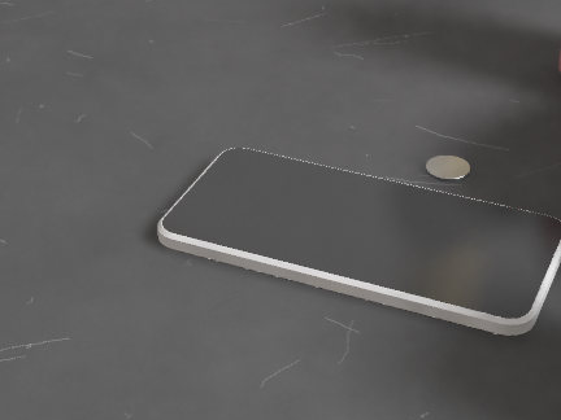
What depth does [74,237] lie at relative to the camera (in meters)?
0.538

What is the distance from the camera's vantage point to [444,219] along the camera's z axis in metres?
0.534

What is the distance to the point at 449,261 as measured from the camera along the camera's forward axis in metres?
0.510

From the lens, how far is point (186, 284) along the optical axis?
0.511 meters

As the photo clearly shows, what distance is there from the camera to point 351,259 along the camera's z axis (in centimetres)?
51.1

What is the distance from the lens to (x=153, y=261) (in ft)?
1.719

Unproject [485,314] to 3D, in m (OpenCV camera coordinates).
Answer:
(0.077, 0.039, 0.483)

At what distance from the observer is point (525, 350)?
47.8cm

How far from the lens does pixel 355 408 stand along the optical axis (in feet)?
1.481

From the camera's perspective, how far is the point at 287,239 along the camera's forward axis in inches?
20.57
